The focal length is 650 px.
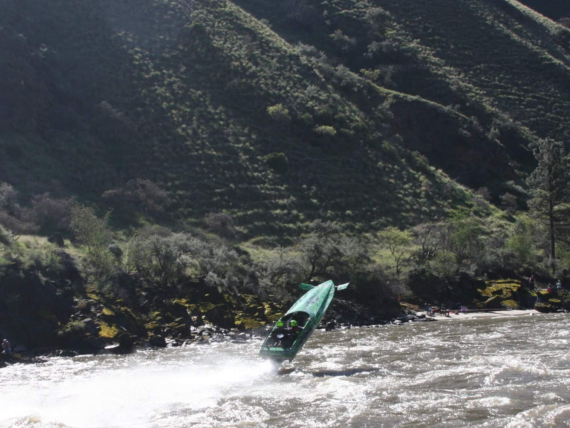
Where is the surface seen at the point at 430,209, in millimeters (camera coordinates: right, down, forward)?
(11239, -338, 50064)

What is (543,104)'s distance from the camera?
6571 centimetres

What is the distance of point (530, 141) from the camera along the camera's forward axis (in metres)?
61.7

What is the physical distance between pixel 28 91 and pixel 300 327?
3728 centimetres

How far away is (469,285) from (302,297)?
1585 centimetres

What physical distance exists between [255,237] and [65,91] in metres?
21.4

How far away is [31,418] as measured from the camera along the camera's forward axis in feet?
47.6

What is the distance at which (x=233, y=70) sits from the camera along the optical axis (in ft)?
196

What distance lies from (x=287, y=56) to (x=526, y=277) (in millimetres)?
34844

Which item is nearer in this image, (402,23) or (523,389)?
(523,389)

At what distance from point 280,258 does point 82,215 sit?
10.8 meters

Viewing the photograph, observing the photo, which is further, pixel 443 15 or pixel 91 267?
pixel 443 15

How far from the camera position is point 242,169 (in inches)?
1967

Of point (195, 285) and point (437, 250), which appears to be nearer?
point (195, 285)

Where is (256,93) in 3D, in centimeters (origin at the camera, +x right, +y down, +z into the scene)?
(-245, -1044, 5790)

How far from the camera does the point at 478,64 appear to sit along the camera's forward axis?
229 ft

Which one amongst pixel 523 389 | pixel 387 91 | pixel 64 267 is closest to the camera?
pixel 523 389

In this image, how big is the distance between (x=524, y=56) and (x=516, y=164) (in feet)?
56.1

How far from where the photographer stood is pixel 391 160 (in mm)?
55209

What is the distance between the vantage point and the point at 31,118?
163ft

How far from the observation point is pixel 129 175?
4735 centimetres

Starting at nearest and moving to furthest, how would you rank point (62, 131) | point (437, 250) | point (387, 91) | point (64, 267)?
1. point (64, 267)
2. point (437, 250)
3. point (62, 131)
4. point (387, 91)

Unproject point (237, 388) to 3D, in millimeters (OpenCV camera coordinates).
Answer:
(-1252, 4619, 17103)
